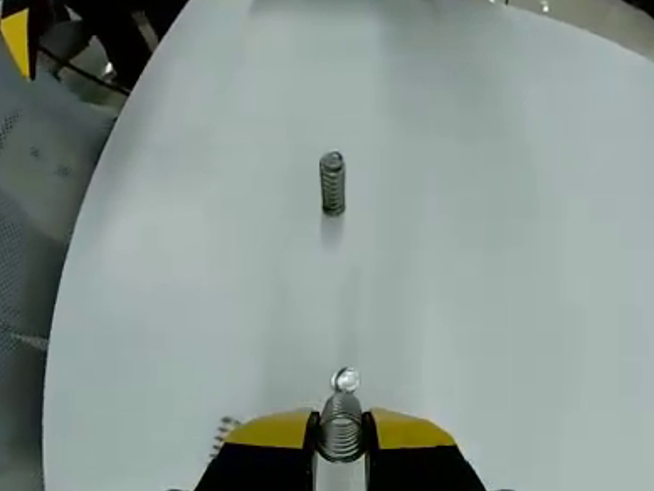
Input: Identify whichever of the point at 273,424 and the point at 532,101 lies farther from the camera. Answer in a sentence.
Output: Ranking the point at 273,424 and the point at 532,101 by depth, the farther comes out as the point at 532,101.
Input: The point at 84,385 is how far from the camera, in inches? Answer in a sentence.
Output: From the lens, the point at 84,385 is about 7.9 inches away.
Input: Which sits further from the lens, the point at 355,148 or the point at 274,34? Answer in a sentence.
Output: Measured from the camera, the farther of the point at 274,34 and the point at 355,148 is the point at 274,34.
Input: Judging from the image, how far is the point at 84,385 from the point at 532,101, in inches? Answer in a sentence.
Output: From the point at 84,385 to the point at 532,101 it is 18.8 inches.
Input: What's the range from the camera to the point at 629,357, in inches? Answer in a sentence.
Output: The camera's distance to the point at 629,357 comes out to 7.9 inches.
